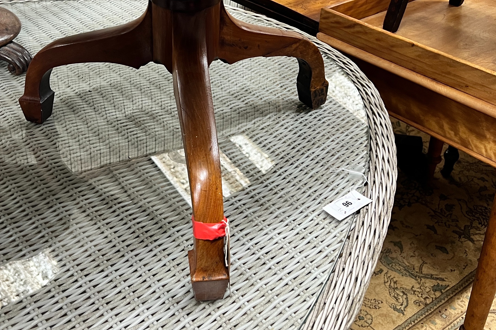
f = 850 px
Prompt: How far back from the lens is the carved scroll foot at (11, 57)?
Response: 5.5 feet.

